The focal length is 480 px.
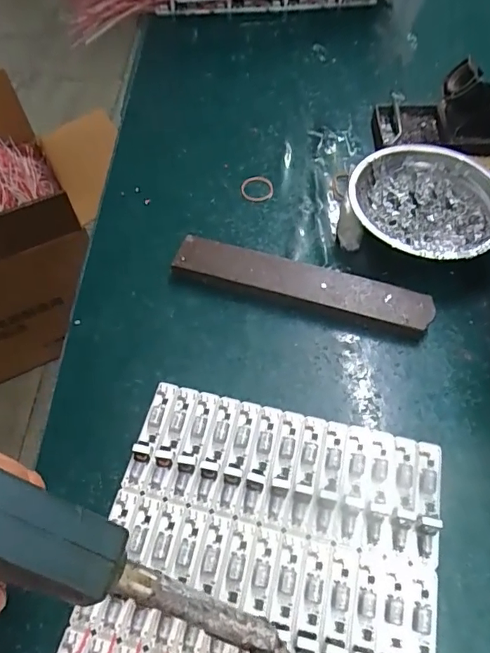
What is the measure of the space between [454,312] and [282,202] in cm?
17.9

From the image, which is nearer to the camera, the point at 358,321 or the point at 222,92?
the point at 358,321

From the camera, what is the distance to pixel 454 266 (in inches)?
15.37

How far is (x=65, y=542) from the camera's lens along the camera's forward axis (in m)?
0.173

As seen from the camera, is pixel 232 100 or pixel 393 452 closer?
pixel 393 452

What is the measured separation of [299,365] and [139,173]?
10.07 inches

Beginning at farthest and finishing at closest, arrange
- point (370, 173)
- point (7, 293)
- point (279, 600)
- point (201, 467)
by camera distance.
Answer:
1. point (7, 293)
2. point (370, 173)
3. point (201, 467)
4. point (279, 600)

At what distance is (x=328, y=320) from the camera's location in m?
0.365

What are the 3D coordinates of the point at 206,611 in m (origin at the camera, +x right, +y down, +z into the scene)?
(-0.016, 0.119, 0.199)

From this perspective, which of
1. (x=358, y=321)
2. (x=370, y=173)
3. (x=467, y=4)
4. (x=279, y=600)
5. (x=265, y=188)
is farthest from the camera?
(x=467, y=4)

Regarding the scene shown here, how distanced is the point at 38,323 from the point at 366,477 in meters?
0.933

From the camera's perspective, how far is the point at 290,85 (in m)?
0.537

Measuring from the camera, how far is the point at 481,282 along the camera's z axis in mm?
385

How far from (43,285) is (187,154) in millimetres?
605

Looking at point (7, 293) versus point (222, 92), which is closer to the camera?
point (222, 92)

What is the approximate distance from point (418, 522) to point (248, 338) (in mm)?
167

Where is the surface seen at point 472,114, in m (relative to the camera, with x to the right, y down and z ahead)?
(0.207, -0.193, 0.433)

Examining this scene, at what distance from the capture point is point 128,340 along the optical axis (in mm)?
371

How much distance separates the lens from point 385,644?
25.5 cm

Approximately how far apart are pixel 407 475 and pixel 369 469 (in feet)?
0.077

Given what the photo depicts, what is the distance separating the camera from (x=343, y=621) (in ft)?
0.859

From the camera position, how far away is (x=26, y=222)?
31.69 inches

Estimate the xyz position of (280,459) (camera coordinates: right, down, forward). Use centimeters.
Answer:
(2.3, 8.6, 30.9)
